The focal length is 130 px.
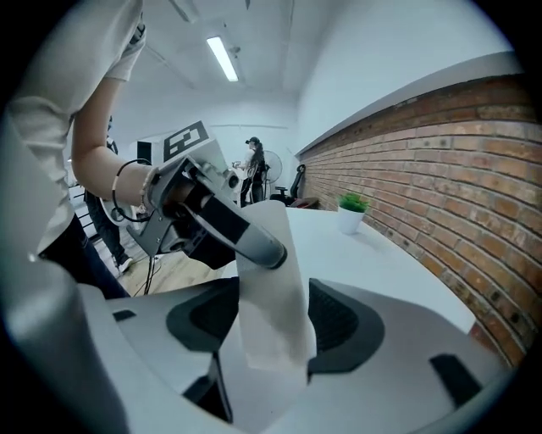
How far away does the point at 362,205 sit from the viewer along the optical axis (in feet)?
1.330

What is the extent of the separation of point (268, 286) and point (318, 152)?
6.927 feet

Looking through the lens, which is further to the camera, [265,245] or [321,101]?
[321,101]

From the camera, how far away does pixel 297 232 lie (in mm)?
456

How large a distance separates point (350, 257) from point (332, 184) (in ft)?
3.814

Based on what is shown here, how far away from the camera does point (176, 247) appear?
13.2 cm

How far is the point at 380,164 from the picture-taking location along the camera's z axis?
2.061 feet

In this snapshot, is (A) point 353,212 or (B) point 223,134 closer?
(A) point 353,212

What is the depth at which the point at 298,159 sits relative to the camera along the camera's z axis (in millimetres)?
3065

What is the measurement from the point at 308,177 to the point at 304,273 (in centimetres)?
222.9

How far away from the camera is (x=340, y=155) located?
1155 millimetres

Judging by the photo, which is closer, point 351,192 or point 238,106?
point 351,192

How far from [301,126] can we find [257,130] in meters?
1.272

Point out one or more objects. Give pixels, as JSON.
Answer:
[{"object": "brick wall", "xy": [457, 169]}]

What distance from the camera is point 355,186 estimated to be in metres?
0.899

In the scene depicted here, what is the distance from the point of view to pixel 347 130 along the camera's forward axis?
3.210 feet

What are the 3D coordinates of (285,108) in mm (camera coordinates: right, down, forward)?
(323, -2800, 2735)

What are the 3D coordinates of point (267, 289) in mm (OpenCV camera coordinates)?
(-6, 73, 118)
